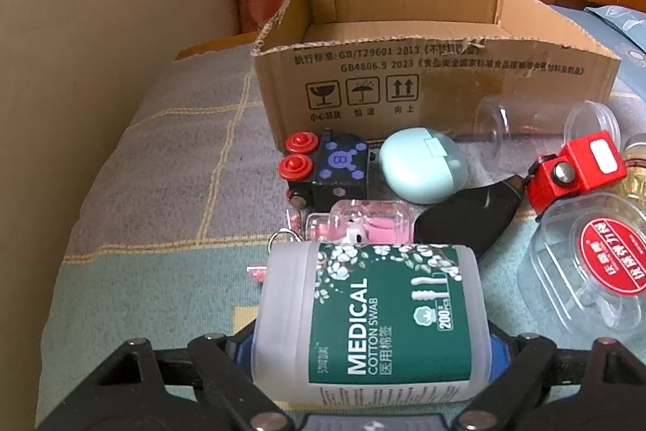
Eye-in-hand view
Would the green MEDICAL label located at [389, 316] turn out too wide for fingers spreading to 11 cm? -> No
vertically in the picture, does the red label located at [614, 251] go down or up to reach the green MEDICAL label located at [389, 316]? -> down
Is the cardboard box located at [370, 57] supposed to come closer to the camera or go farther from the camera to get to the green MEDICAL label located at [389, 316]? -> closer
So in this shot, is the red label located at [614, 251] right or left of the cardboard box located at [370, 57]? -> right
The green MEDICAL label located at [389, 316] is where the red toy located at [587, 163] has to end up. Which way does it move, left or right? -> left
